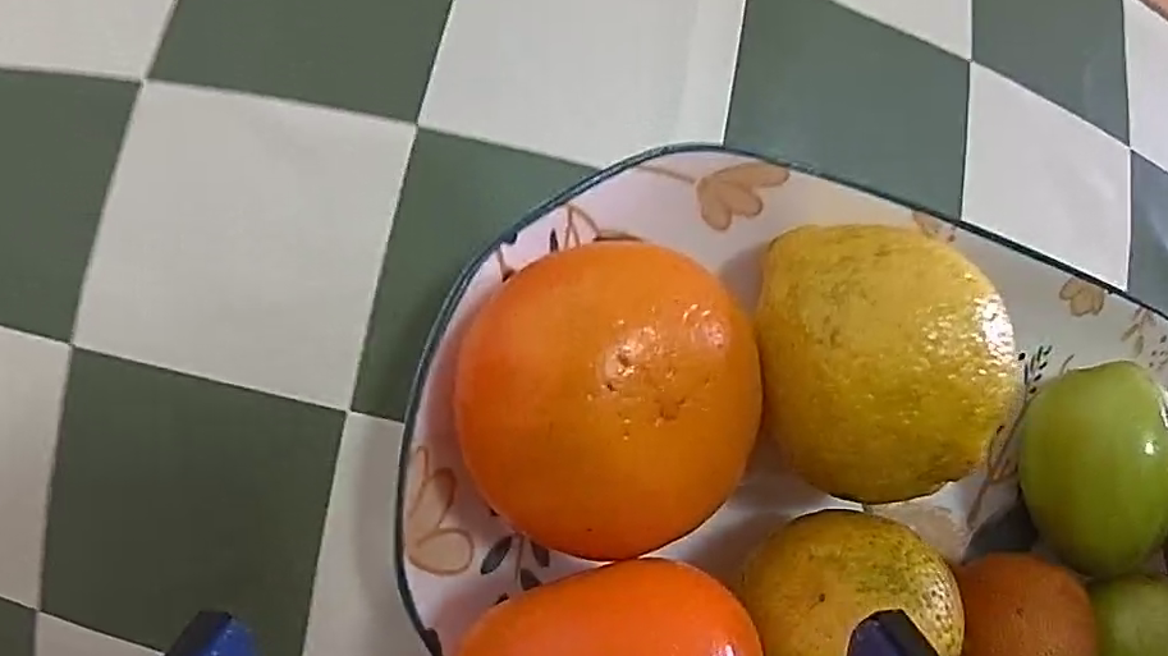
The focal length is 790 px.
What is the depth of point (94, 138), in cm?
18.2
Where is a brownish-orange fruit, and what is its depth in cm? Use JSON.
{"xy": [1027, 654], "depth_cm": 15.2}
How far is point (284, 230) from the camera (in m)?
0.188
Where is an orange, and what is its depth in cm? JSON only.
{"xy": [608, 376], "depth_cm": 13.5}
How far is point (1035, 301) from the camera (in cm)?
19.0
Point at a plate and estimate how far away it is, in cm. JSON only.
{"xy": [708, 203], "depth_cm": 18.0}
